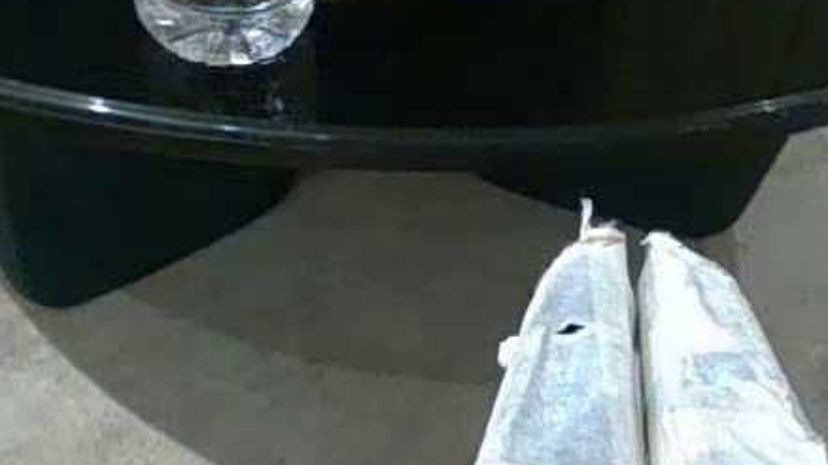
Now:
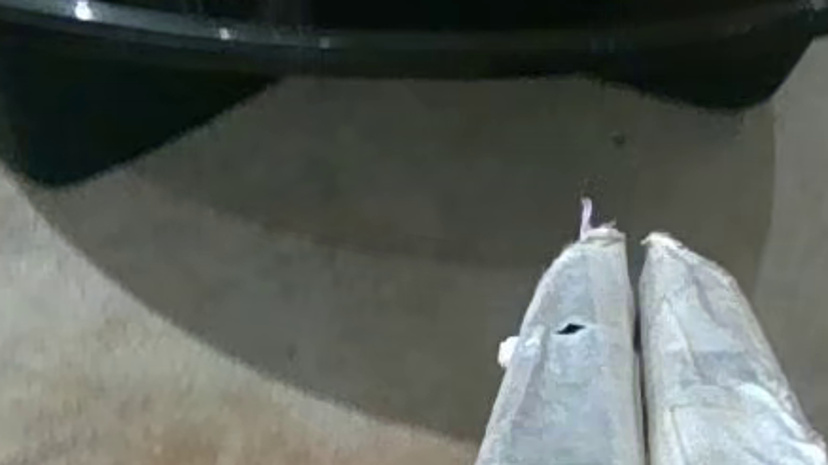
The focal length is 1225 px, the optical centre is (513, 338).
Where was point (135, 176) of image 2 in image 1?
[132, 299]
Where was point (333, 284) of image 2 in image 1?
[321, 398]
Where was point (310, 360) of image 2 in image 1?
out of view
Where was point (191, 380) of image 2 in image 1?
out of view
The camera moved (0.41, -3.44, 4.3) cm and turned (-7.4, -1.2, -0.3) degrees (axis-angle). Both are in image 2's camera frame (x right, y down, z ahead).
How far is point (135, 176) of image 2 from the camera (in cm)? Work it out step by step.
Match in image 1: (132, 299)
Lens distortion: small
Corrected for the turn = (132, 299) rotated by (7.4, 1.2, 0.3) degrees = (156, 138)
Parallax in y = 138 - 176 = -38 px
Pixels from centre = 138 - 338 = -200 px
Depth = (focal length * move down - pixels from centre * move ahead) / parallax = (1225 * (-3.44) - (-200) * 4.3) / (-38) = (-4214 - (-860)) / (-38) = -3354 / (-38) = 88.3 cm
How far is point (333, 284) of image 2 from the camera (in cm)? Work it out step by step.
Match in image 1: (321, 398)
Lens distortion: small
Corrected for the turn = (321, 398) rotated by (7.4, 1.2, 0.3) degrees = (347, 239)
Parallax in y = 239 - 284 = -45 px
Pixels from centre = 239 - 338 = -99 px
Depth = (focal length * move down - pixels from centre * move ahead) / parallax = (1225 * (-3.44) - (-99) * 4.3) / (-45) = (-4214 - (-425.7)) / (-45) = -3788.3 / (-45) = 84.2 cm
